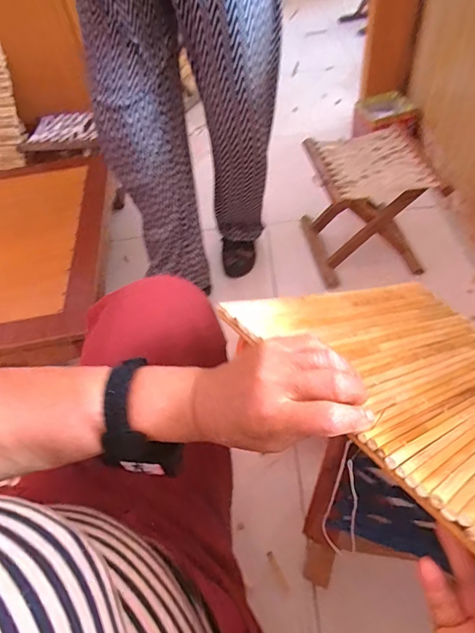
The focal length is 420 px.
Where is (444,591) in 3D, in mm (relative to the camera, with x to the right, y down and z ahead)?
(131, 174, 264)

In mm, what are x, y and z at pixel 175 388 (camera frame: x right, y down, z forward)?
(-47, 55, 317)

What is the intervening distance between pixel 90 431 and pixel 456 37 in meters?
1.310

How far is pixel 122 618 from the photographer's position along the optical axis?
259mm

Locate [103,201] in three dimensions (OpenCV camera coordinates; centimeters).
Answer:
(-32.7, -28.1, 101.2)

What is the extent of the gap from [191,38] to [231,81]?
87 mm

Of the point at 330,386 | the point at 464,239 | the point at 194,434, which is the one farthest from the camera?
the point at 464,239

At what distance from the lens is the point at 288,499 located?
74.0 cm

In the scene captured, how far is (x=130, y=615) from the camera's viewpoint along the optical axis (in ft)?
0.869

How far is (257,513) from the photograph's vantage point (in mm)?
714

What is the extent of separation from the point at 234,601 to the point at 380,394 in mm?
234

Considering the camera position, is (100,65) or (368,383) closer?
(368,383)

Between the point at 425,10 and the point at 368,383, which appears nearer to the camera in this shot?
the point at 368,383

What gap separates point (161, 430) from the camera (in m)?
0.317

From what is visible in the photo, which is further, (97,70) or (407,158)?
(407,158)

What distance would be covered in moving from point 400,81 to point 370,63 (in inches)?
4.53

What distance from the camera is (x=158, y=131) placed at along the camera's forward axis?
77.4 cm

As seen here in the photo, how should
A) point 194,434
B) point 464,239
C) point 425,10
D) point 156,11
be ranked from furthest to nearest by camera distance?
point 425,10 > point 464,239 > point 156,11 > point 194,434

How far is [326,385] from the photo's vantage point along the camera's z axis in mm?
280

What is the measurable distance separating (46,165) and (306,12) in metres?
1.797

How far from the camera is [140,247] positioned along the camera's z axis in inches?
46.10

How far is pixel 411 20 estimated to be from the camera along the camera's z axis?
49.61 inches

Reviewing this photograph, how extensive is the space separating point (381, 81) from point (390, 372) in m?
1.350
